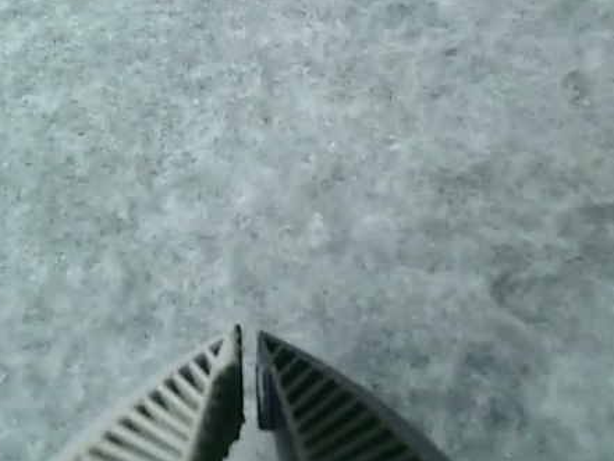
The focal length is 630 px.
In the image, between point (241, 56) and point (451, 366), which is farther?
point (241, 56)

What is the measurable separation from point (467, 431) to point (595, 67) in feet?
0.395

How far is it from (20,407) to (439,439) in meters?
0.109

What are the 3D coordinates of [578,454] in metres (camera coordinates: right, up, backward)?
(0.067, -0.055, -0.154)

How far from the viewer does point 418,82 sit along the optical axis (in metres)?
0.199

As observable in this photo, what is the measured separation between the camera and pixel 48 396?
166mm

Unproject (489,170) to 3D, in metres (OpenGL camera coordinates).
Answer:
(0.054, 0.018, -0.186)

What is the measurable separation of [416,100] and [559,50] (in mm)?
49

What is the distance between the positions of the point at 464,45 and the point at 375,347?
104 mm

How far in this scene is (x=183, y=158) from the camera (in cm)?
19.3

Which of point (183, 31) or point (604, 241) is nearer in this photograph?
point (604, 241)

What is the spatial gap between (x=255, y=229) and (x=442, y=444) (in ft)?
0.253

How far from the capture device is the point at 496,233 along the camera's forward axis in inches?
6.99

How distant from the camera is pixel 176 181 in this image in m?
0.190

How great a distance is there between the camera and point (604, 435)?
155 mm

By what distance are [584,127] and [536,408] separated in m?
0.086

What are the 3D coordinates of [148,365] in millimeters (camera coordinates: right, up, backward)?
(-43, -36, -168)

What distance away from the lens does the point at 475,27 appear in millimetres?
207

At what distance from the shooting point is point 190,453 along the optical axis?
0.294 feet

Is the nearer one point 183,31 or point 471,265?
point 471,265

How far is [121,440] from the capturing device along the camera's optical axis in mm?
92
